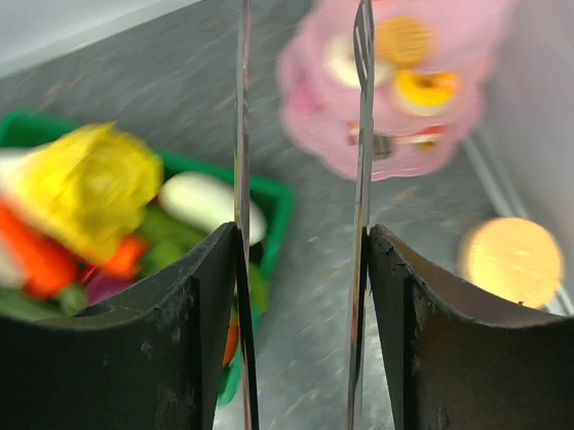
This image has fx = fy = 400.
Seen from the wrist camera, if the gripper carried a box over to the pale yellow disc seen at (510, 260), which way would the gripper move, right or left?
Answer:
right
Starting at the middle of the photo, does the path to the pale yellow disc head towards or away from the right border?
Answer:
towards
